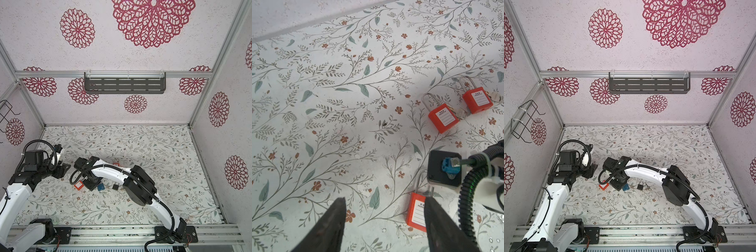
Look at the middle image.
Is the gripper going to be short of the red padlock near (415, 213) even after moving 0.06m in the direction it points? yes
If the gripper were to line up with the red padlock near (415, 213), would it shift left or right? right
